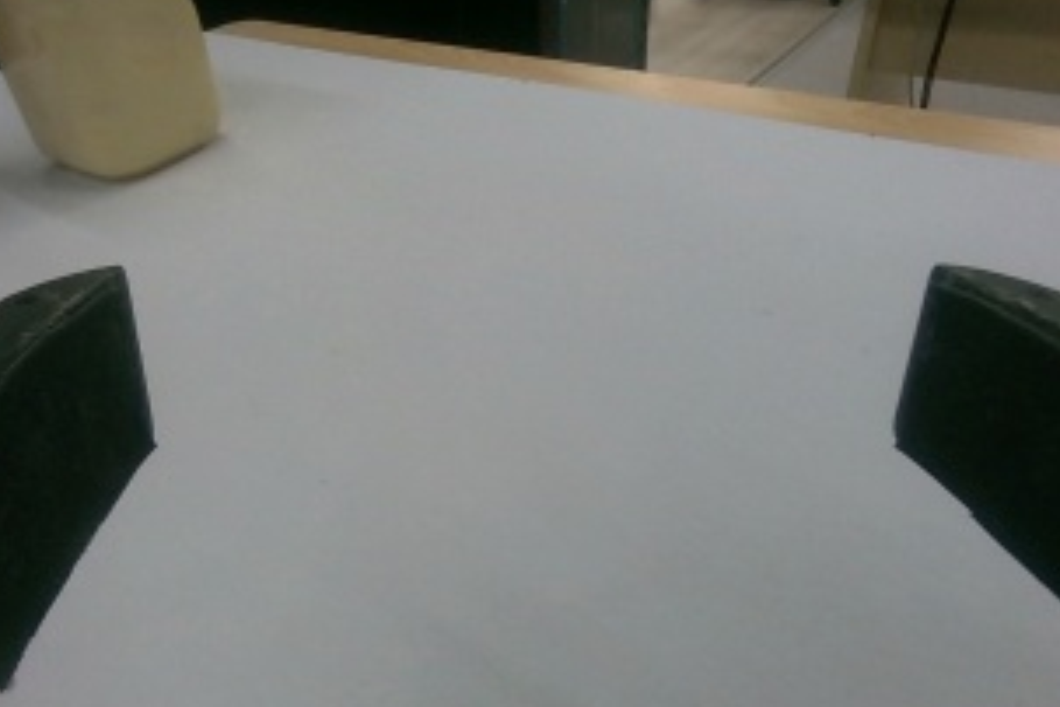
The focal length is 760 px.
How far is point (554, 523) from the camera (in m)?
0.197
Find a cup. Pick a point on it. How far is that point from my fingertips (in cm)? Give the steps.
Where the fingertips would meet: pixel (527, 355), depth ≈ 11.2 cm
Cup: pixel (85, 8), depth ≈ 34.6 cm
Forward = object depth - fingertip depth = 34.6 - 11.2 = 23.4 cm
Right of the fingertips ≈ -18.3 cm
Down from the fingertips ≈ -14.5 cm
Total distance = √(forward² + right² + down²) = √(23.4² + (-18.3)² + (-14.5)²) = 33.1 cm
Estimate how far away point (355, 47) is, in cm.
63.7
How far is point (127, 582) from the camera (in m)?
0.193
